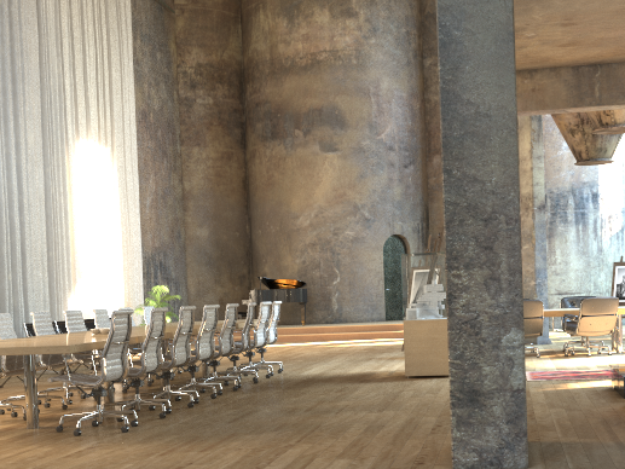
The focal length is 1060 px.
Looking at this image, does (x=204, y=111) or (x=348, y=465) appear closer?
(x=348, y=465)

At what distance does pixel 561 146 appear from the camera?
26974 millimetres

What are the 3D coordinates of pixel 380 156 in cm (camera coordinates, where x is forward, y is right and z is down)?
(2817, 177, -201)

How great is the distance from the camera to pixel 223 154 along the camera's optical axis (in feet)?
96.9

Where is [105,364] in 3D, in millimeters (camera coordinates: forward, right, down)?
(8684, -1705, 1072)

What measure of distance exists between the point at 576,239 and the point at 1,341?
19.4 m

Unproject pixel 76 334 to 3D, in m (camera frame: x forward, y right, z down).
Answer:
(11.52, -2.57, 1.09)

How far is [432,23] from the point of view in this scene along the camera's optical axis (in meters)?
29.7

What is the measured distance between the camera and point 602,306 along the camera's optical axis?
15.7 m

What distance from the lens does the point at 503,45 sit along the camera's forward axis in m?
6.33

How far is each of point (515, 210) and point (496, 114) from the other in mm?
575

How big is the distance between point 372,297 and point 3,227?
12.2 meters

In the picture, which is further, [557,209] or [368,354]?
[557,209]

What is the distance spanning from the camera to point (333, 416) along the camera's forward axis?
9.28 m

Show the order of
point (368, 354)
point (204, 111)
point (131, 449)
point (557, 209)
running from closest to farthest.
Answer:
point (131, 449)
point (368, 354)
point (557, 209)
point (204, 111)

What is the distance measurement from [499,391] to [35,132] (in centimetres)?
1498

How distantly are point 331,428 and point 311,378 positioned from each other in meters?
5.24

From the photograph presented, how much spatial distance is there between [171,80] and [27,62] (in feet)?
30.0

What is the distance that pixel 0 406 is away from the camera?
32.8 ft

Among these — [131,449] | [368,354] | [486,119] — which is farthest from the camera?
[368,354]

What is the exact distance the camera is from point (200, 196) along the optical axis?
2906 centimetres

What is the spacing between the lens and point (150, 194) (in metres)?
26.2
